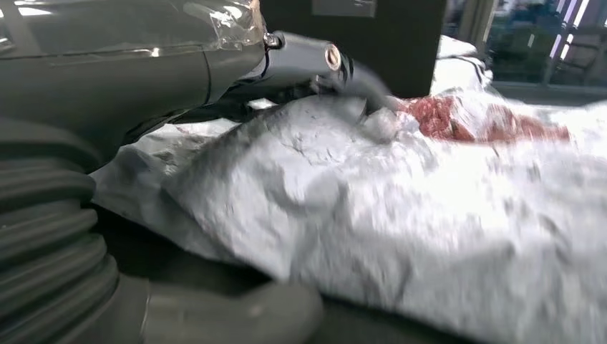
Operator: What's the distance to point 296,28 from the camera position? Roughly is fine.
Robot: The depth of point 296,28 is 230 mm.
